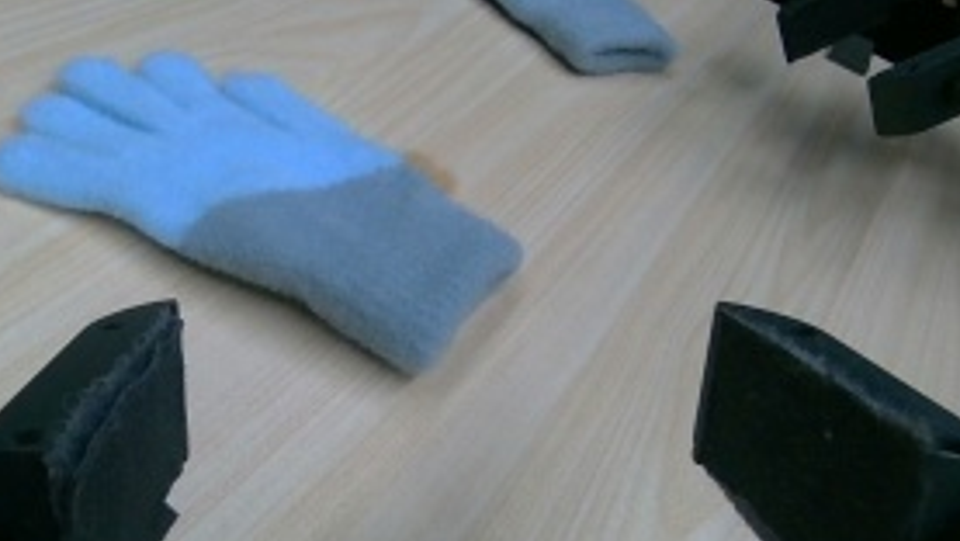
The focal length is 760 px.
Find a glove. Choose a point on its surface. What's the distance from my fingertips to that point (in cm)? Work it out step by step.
Where the fingertips would meet: pixel (442, 352), depth ≈ 11.4 cm
Glove: pixel (175, 150), depth ≈ 19.8 cm
Forward = object depth - fingertip depth = 19.8 - 11.4 = 8.4 cm
Right of the fingertips ≈ -6.3 cm
Down from the fingertips ≈ -4.7 cm
Distance = √(forward² + right² + down²) = √(8.4² + (-6.3)² + (-4.7)²) = 11.5 cm
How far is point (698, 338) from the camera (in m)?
0.213
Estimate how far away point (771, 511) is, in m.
0.086
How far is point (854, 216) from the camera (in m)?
0.278
